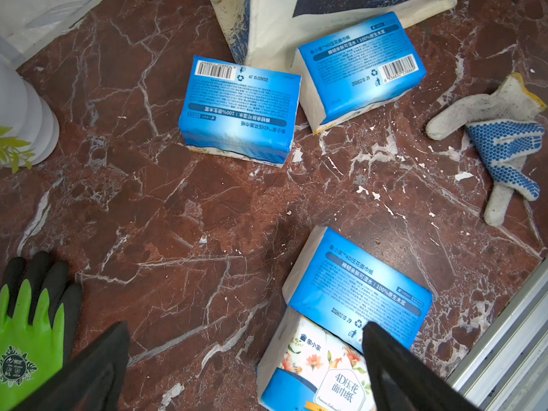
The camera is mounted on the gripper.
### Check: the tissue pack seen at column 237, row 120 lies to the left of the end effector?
yep

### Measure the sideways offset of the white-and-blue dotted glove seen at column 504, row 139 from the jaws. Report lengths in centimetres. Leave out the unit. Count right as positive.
35.3

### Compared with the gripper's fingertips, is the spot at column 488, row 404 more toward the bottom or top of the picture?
bottom

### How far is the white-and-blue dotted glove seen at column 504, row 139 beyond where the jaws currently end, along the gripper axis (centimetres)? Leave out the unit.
25.8

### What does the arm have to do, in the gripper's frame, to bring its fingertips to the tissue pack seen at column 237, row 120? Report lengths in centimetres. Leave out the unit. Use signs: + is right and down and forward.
-1.2, -4.9, 21.0

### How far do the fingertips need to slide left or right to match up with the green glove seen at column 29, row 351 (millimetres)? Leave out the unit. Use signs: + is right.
-262

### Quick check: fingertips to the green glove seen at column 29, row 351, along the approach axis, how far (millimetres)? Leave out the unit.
109

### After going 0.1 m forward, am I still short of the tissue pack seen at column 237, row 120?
yep

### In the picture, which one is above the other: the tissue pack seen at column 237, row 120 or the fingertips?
the tissue pack seen at column 237, row 120

